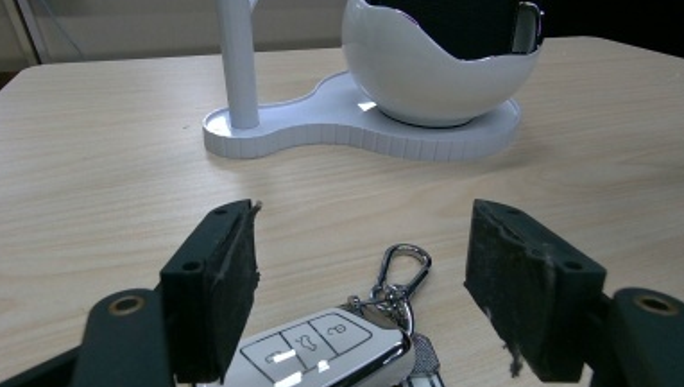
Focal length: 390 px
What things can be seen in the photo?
A car key fob with a metal clip, a white stand with a pole and a rounded white holder, a wooden table, and two black gripper fingers.
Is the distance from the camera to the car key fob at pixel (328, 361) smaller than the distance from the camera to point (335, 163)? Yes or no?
Yes.
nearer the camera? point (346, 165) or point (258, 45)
Point (346, 165).
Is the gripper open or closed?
Open
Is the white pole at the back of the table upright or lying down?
Upright
